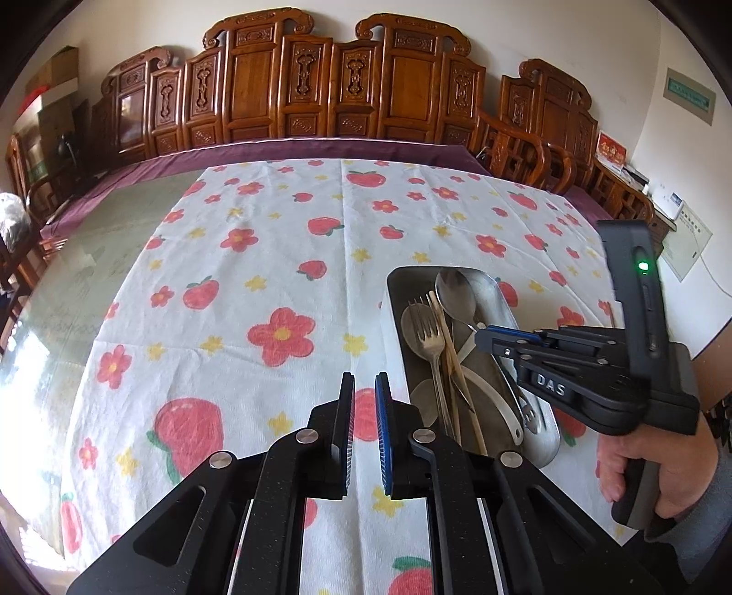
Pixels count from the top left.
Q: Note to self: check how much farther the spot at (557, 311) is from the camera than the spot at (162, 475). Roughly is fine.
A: 0.17 meters
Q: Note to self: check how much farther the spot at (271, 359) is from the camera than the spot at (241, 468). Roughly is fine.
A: 0.19 meters
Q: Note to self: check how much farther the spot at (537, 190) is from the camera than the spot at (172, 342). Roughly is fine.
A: 0.39 meters
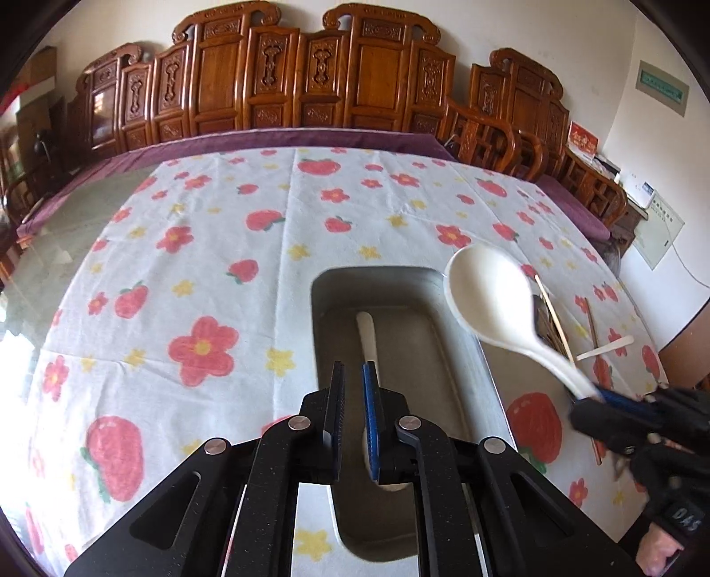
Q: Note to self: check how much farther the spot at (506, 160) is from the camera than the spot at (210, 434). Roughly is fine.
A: 0.48 meters
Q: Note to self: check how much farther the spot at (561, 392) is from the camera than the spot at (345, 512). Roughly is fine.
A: 0.07 meters
